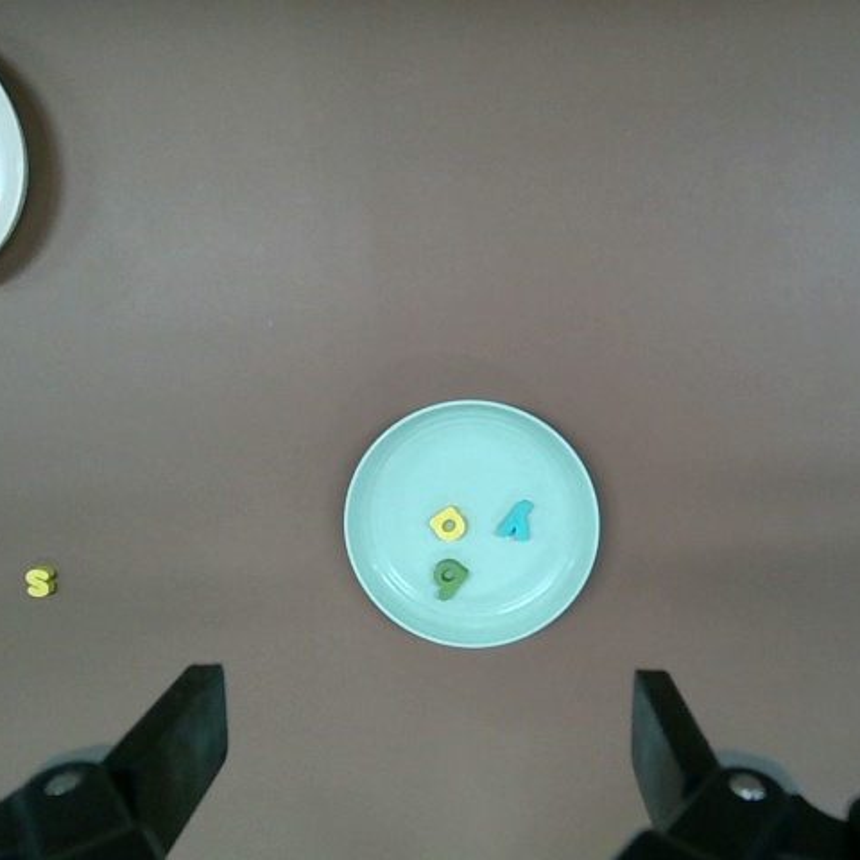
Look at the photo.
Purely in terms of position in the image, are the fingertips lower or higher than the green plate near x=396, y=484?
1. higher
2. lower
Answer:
2
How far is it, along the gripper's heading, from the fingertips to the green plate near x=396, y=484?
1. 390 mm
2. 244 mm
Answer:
1
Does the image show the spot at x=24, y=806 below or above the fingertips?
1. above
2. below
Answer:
2
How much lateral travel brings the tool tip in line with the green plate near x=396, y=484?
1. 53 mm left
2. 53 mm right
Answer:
1
